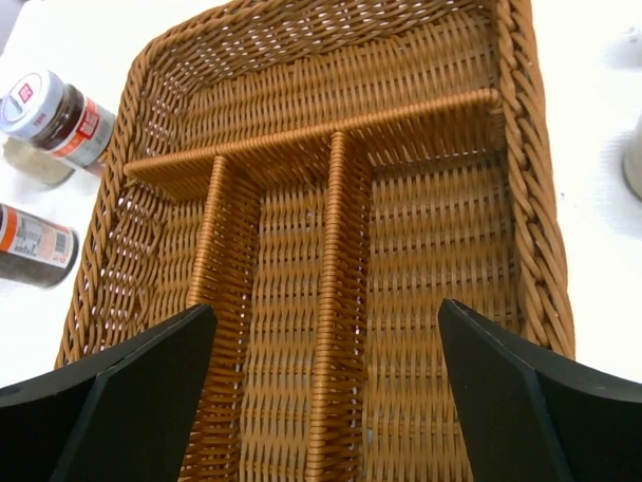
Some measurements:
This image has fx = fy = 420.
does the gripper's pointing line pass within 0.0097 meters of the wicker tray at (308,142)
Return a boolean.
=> False
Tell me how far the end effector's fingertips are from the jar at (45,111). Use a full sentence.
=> The jar at (45,111) sits 12.0 inches from the gripper's fingertips.
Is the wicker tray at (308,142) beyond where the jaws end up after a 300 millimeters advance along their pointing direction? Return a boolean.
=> False
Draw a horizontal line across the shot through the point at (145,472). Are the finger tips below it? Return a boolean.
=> False.
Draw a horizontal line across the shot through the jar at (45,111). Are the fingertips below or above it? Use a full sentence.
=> The fingertips appear below the jar at (45,111) in the shot.
